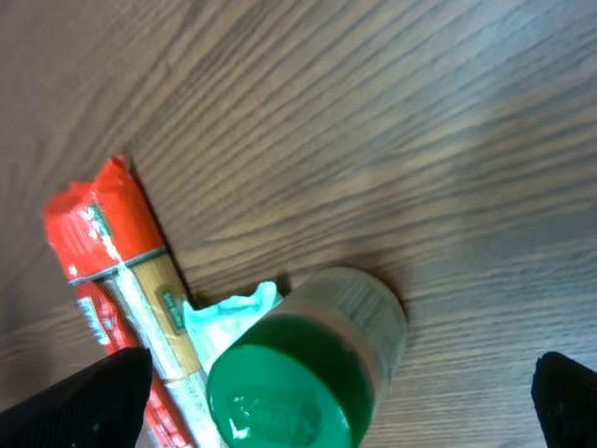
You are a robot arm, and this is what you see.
To approach the green-capped jar at x=300, y=377 from the side away from the pasta package at x=101, y=228, do I come in from the right or left, in the camera view?

right

For someone facing the camera, would it be right to tell them the pasta package at x=101, y=228 is on their right compared to the green-capped jar at x=300, y=377?

yes

With pixel rows counted downward from the top edge, which has the smaller row number, the pasta package at x=101, y=228 or the green-capped jar at x=300, y=377?

the pasta package

